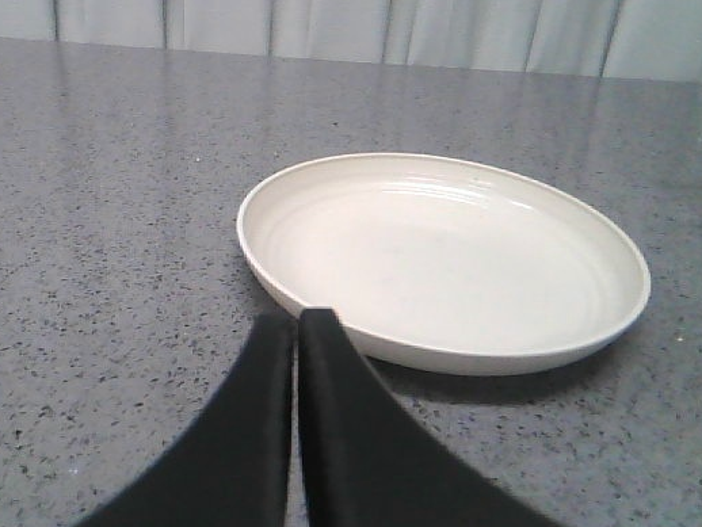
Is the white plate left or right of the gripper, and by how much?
My estimate is 0.087 m to the right.
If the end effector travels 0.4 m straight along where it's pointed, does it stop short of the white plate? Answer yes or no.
No.
